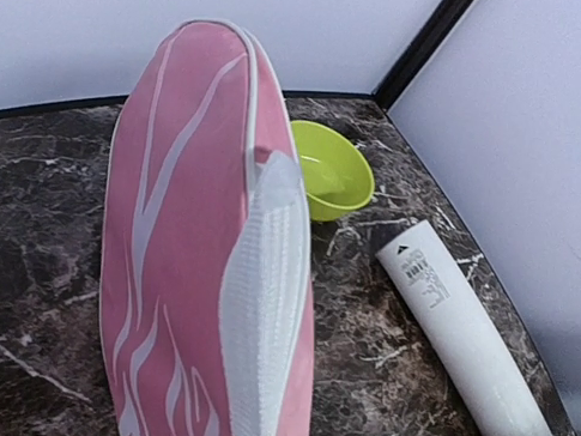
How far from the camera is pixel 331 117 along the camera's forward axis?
55.4 cm

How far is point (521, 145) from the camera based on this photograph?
541 millimetres

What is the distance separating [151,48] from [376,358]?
0.386 meters

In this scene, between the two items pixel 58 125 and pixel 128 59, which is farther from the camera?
pixel 128 59

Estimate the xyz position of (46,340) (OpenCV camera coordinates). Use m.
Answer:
(-0.167, 0.084, 0.239)

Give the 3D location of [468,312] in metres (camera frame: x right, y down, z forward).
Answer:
(0.171, 0.086, 0.360)

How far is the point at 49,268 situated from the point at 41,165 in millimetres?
104

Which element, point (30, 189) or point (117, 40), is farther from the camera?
point (117, 40)

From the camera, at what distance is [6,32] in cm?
28.4

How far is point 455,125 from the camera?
2.041 ft

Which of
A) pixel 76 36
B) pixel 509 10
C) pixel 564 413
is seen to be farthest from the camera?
pixel 509 10

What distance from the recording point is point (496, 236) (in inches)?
23.46

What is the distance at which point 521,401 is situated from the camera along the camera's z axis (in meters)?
0.330

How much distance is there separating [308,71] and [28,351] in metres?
0.497

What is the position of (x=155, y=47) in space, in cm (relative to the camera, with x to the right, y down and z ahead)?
(-14.0, -18.5, 39.9)

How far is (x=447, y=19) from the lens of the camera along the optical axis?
1.870 feet

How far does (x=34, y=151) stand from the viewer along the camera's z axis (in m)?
0.318

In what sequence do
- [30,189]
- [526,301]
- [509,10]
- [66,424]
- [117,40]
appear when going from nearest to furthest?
[66,424]
[30,189]
[117,40]
[509,10]
[526,301]

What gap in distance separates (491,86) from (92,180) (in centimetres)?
55.9

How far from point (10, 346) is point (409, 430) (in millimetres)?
334

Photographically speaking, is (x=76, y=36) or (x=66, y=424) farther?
(x=76, y=36)

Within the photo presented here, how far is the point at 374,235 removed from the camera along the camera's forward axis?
17.82 inches

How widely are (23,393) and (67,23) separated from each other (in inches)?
12.66
